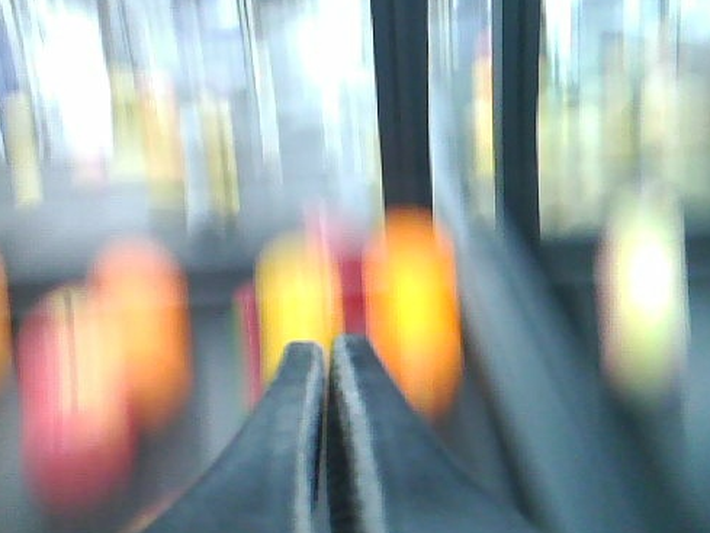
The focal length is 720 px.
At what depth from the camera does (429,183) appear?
853 mm

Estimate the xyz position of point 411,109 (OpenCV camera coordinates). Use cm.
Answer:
(6.5, -18.1, 82.0)

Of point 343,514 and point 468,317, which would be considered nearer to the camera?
point 343,514

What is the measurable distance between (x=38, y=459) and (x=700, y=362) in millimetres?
589

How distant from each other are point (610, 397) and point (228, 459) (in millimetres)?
632

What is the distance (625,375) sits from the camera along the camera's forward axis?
688 mm

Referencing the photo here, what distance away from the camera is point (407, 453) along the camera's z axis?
3.34 inches

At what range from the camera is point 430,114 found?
842 mm

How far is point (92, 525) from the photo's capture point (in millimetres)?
549

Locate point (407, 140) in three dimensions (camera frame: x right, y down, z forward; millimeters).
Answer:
(60, -146, 824)

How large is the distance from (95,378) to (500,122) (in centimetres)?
54.4

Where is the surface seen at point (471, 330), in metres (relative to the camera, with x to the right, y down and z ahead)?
(0.107, 0.058, 0.676)

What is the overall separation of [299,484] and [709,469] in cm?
57.1

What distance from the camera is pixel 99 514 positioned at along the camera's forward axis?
559 millimetres

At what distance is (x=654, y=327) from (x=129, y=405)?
1.526 feet

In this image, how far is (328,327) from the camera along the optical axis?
69.6 centimetres

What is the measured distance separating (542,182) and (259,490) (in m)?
0.880

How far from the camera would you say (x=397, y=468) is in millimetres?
82

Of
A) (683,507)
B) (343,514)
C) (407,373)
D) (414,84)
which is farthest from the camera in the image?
(414,84)

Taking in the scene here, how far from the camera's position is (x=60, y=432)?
1.826 ft

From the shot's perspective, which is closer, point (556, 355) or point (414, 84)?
point (556, 355)

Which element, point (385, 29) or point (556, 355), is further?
point (385, 29)

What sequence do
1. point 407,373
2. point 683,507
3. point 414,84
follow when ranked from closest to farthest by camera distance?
point 683,507 → point 407,373 → point 414,84
